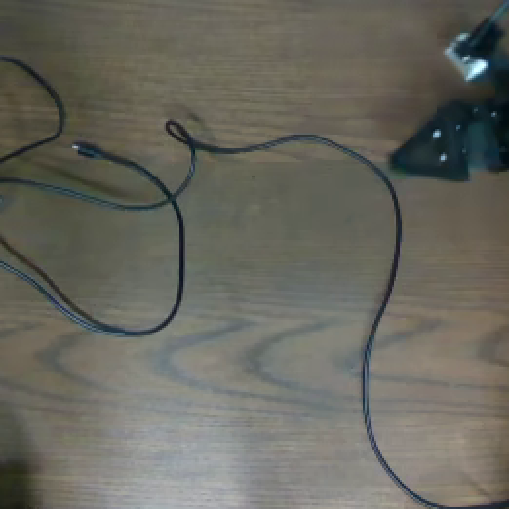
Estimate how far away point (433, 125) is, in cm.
78.0
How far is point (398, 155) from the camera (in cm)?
81.9
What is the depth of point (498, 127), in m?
0.77
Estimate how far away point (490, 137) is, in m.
0.76
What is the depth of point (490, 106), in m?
0.77
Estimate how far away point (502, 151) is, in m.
0.77
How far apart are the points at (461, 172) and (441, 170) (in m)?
0.02
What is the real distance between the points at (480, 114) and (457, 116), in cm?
2.2
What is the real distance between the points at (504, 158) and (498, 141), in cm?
1.6
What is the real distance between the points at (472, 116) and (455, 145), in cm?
3.3
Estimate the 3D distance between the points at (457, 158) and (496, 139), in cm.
3.7
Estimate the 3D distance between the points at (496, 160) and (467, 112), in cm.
5.0
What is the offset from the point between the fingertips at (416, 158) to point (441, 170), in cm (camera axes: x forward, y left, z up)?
-8.2, -0.1, -1.6
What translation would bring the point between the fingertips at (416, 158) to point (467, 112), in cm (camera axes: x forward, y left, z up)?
-8.8, -2.2, 3.5
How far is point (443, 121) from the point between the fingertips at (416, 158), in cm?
9.9
